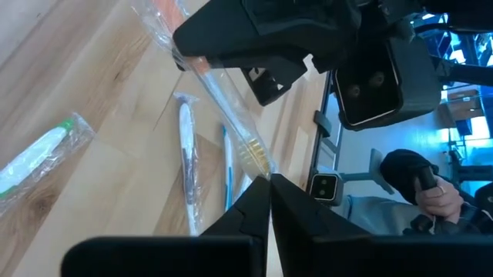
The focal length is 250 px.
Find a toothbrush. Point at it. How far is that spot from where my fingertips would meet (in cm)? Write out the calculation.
Where the fingertips would meet: at (271, 184), depth ≈ 11.0 cm
Toothbrush: at (19, 168), depth ≈ 18.2 cm
Forward = object depth − fingertip depth = 18.2 − 11.0 = 7.2 cm
Right of the fingertips ≈ -17.8 cm
Down from the fingertips ≈ 0.2 cm
Straight-line distance = √(forward² + right² + down²) = √(7.2² + (-17.8)² + 0.2²) = 19.2 cm
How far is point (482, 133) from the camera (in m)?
3.88
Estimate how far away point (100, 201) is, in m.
0.22
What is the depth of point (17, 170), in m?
0.18
